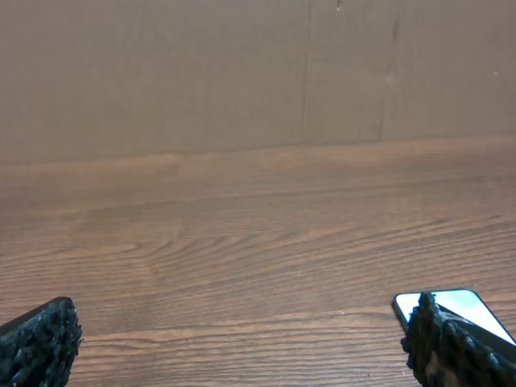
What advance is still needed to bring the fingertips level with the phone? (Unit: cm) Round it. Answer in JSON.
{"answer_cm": 16}
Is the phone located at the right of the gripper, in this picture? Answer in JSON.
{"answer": true}
